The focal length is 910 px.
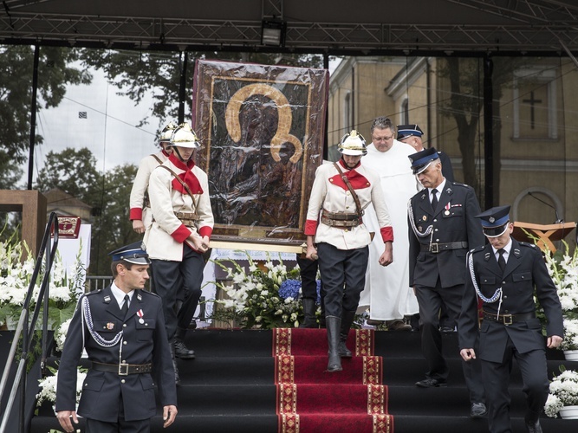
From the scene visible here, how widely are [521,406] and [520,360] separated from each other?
1072 millimetres

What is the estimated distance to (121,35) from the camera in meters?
14.4

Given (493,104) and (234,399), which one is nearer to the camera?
(234,399)

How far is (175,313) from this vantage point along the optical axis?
23.3ft

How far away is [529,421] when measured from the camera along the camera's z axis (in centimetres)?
630

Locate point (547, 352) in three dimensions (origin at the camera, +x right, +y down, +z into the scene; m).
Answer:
(2.23, 1.18, 7.87)

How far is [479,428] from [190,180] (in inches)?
116

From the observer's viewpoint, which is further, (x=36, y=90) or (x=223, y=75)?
(x=36, y=90)

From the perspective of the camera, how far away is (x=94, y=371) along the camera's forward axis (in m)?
5.28

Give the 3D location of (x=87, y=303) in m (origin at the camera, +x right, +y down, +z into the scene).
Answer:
(-1.19, 0.51, 5.36)

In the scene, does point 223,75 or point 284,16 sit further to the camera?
point 284,16

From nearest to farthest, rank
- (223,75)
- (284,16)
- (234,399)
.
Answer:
(234,399) < (223,75) < (284,16)

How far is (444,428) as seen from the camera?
6682 mm

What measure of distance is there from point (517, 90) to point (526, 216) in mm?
2098

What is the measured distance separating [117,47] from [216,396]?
30.2 feet

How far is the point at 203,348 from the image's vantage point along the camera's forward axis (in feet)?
25.4

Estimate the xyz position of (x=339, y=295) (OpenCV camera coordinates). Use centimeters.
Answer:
(41, 64, 736)

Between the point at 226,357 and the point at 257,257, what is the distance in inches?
170

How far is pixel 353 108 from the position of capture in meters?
15.3

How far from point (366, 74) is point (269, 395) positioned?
899 centimetres

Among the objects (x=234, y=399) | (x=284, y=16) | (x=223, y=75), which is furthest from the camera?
(x=284, y=16)

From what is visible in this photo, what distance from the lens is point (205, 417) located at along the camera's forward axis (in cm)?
664

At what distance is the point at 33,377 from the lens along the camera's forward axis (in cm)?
701
